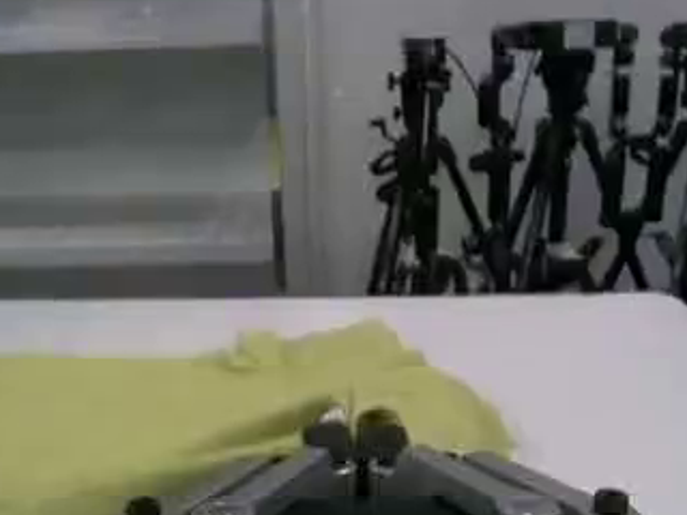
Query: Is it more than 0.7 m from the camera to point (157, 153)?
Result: Yes.
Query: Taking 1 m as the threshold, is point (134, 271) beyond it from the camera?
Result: Yes.
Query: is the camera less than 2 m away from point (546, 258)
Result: Yes.
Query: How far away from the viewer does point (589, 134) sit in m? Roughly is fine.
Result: Roughly 1.3 m.
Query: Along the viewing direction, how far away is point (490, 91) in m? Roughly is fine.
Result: Roughly 1.3 m.
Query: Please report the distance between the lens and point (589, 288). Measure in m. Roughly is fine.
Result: Roughly 1.4 m.
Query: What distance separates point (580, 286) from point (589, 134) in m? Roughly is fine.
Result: Roughly 0.3 m.
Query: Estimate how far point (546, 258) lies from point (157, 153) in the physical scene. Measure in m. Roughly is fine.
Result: Roughly 0.8 m.
